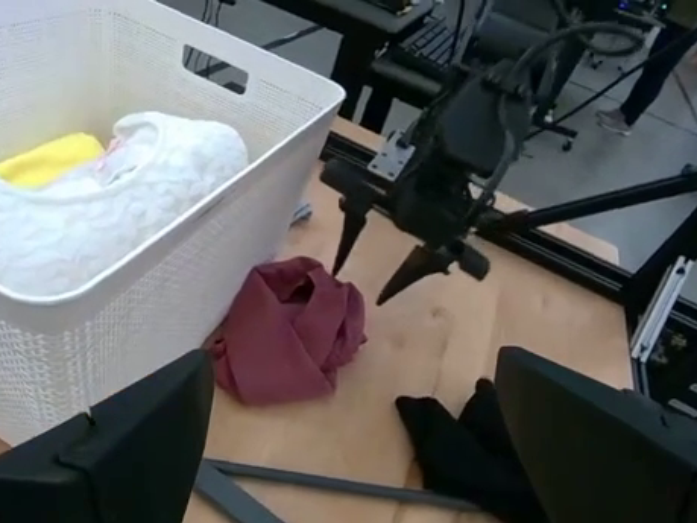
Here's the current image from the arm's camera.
Would you be wrong to say the black cloth at (465, 455) is in neither the centre nor the right of the picture?
Answer: Yes.
If air were blown at the black cloth at (465, 455) from the photo's middle outward, which way would the black cloth at (465, 455) be pushed, right or left?
Answer: Right.
